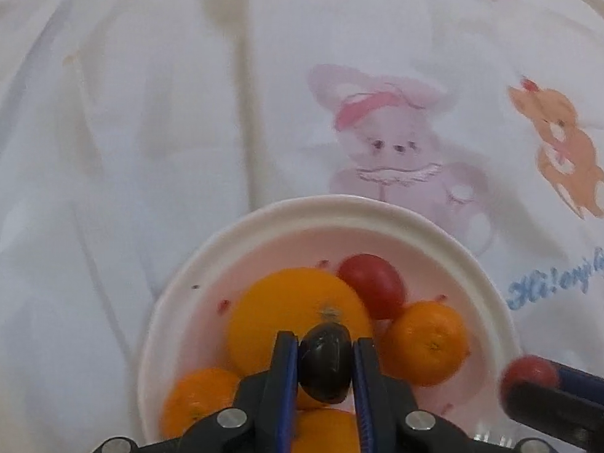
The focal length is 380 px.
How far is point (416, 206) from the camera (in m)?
0.226
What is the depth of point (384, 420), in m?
0.076
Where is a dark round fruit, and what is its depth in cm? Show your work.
Location: (325, 360)
Edge pixels: (325, 322), (325, 403)
Apparent size = 403 − 322 = 81 px
Physical size ≈ 2.5 cm
Distance = focal length × physical size / apparent size = 380 × 2.5 / 81 = 11.7 cm
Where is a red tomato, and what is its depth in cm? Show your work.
Location: (372, 280)
Edge pixels: (353, 255), (399, 314)
Apparent size = √((399 − 353)² + (314 − 255)²) = 75 px
Physical size ≈ 3.8 cm
Distance = focal length × physical size / apparent size = 380 × 3.8 / 75 = 19.3 cm
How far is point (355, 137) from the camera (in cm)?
23.2
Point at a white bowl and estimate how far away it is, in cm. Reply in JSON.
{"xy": [481, 288], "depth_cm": 20.3}
